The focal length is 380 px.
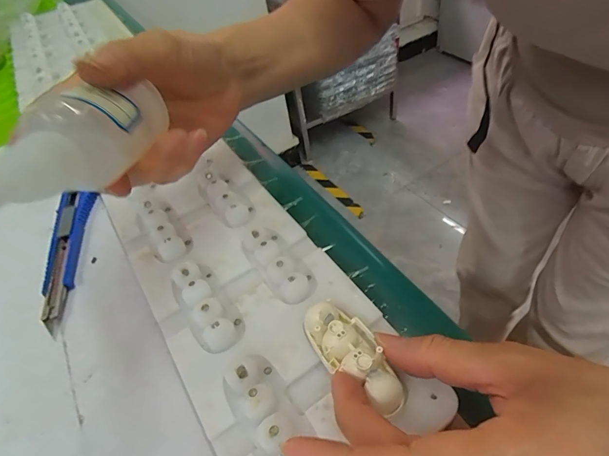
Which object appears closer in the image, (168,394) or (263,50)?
(168,394)

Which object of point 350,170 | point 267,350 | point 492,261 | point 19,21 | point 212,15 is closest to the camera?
point 267,350

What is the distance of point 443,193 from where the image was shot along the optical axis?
1395mm

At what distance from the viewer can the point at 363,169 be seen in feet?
5.228

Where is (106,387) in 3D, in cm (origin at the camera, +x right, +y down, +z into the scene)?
(-10.6, 8.6, 21.4)

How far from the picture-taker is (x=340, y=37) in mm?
337

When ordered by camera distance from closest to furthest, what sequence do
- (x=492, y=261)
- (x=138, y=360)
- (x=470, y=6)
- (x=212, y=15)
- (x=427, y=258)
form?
(x=138, y=360) → (x=492, y=261) → (x=212, y=15) → (x=427, y=258) → (x=470, y=6)

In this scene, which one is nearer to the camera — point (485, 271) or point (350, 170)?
point (485, 271)

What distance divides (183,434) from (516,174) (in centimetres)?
55.0

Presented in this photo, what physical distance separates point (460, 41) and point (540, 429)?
2344 mm

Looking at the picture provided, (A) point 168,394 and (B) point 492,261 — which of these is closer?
(A) point 168,394

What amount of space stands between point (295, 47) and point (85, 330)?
0.246 meters

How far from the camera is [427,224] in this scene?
140.6cm

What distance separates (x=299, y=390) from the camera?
182mm

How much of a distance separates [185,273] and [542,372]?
0.182 m

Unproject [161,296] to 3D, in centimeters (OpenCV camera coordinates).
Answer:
(-8.2, 4.0, 22.6)

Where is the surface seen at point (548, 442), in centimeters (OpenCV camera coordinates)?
(7.2, 6.3, 10.7)

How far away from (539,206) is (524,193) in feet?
0.107

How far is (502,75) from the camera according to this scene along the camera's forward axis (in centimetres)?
44.1

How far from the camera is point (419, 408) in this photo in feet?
0.551

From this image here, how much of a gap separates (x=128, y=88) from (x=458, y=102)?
200.3 centimetres

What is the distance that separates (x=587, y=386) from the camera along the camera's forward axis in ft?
0.414

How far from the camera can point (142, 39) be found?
0.617 feet
